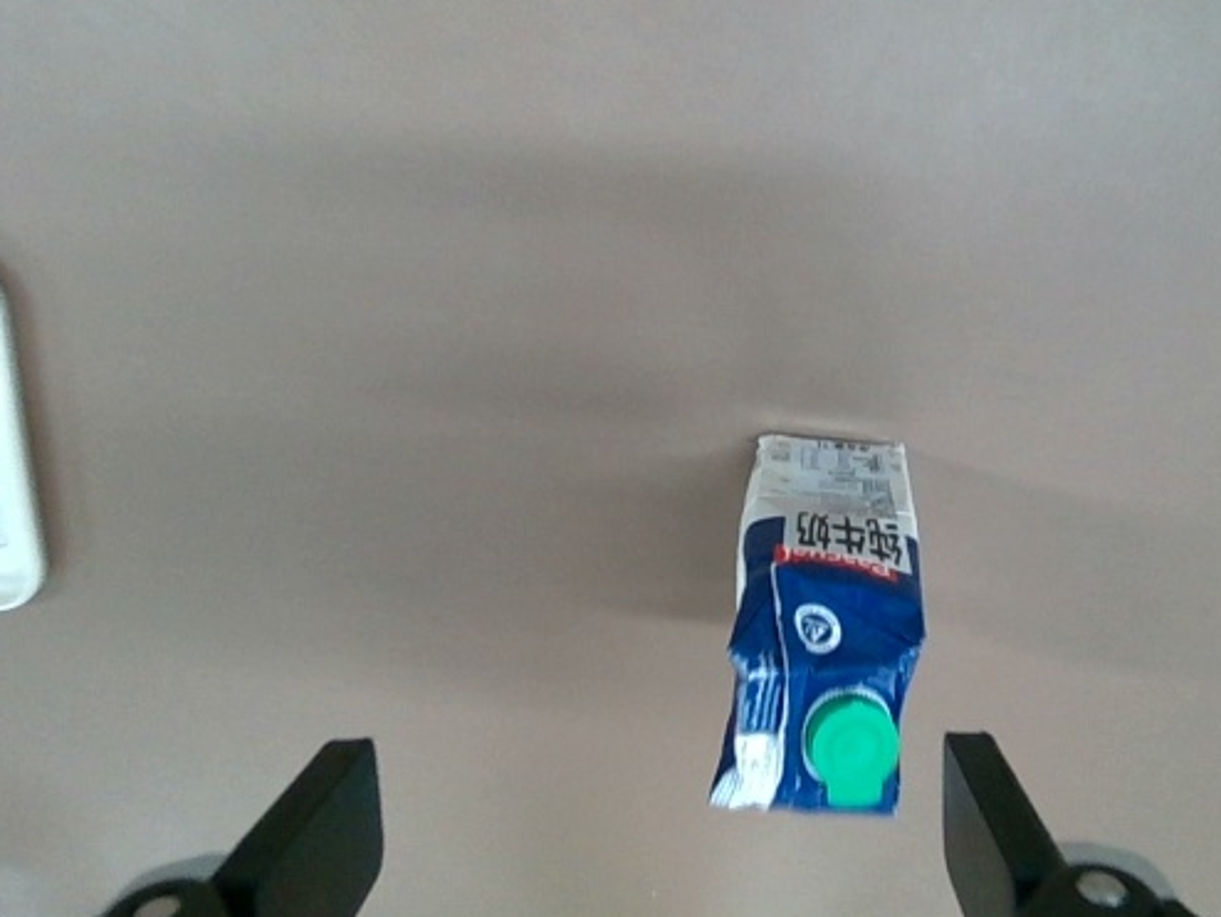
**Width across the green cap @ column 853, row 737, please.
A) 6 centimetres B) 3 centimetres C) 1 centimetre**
B)

